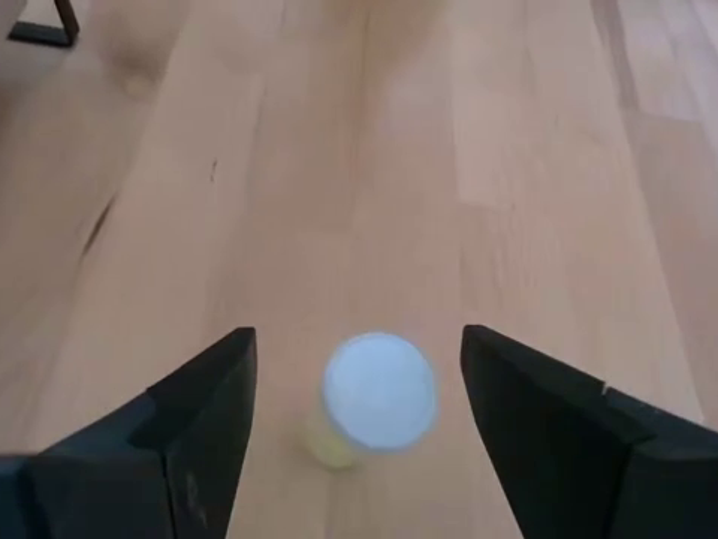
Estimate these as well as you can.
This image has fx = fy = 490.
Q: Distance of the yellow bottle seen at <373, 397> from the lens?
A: Close to 106 millimetres.
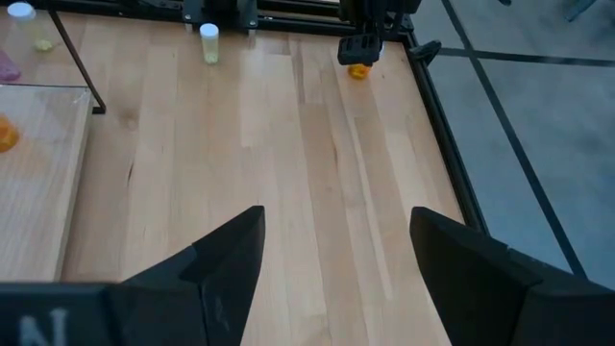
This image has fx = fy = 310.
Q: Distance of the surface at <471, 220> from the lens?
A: Close to 474 millimetres.
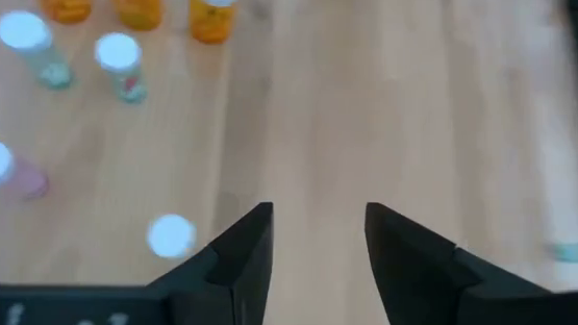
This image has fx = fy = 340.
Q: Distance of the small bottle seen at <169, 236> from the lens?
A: Close to 205 millimetres.
